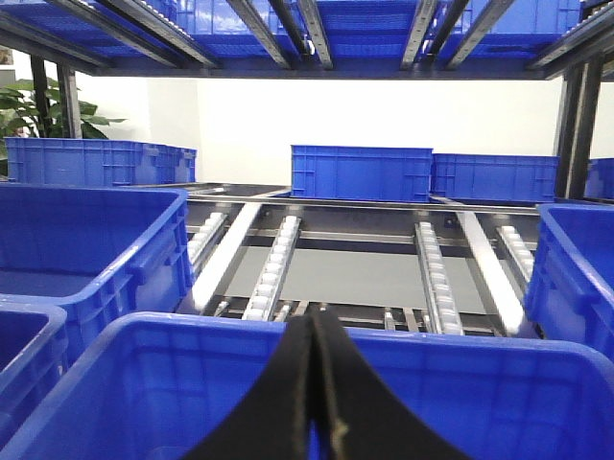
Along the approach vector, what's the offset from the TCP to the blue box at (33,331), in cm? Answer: 29.3
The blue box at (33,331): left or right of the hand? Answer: left
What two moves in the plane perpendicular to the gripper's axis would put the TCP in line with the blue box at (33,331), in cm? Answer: left by 26.6, down by 19.2
